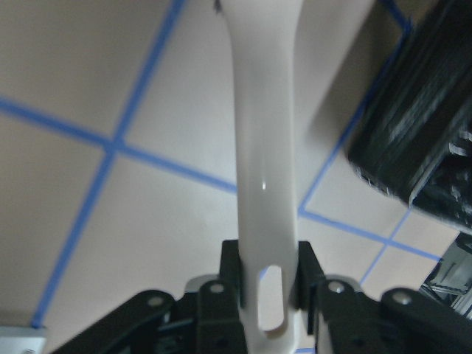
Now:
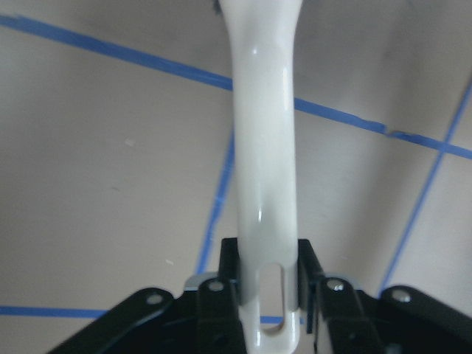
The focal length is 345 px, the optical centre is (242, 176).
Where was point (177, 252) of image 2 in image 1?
out of view
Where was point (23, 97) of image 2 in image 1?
out of view
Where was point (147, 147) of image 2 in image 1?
out of view
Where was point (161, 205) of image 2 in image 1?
out of view
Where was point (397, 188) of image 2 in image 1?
out of view
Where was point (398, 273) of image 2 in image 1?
[185, 84]
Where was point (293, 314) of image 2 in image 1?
moved
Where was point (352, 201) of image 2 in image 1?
out of view
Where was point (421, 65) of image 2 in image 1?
out of view
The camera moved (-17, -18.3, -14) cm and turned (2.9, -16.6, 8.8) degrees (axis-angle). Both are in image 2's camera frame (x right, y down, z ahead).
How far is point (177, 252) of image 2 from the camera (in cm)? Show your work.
In image 1: out of view, so can't triangulate
Estimated depth ≈ 33.4 cm
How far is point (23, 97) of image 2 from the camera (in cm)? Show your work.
In image 1: out of view, so can't triangulate
Estimated depth ≈ 25.3 cm
